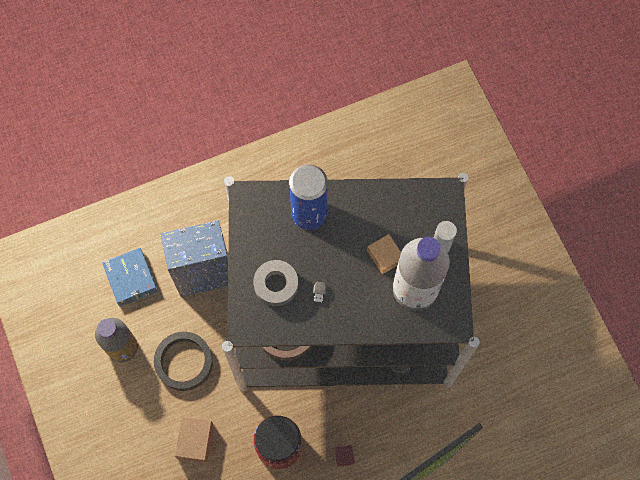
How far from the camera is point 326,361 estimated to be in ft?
5.414

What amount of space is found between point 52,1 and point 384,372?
1.518 m

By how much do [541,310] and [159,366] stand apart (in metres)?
0.680

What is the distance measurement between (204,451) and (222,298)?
278mm

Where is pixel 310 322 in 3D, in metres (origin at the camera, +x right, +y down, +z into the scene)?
(-0.014, 0.120, 1.506)

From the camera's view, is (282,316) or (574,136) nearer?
(282,316)

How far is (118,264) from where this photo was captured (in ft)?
6.054

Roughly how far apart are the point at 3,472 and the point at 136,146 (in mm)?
849

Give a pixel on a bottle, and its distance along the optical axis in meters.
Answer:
(116,339), 1.712 meters

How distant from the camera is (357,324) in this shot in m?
1.506

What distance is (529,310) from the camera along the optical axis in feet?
6.072

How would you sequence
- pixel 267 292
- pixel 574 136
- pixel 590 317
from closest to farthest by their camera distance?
pixel 267 292
pixel 590 317
pixel 574 136

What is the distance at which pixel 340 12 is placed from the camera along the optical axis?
2740mm

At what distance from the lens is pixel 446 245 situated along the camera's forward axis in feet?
4.897

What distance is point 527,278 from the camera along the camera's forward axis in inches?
73.60

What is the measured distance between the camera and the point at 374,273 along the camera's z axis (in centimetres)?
153.0

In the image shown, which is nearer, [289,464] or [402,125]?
[289,464]

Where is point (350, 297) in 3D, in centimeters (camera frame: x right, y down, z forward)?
(4.5, 8.4, 151.8)
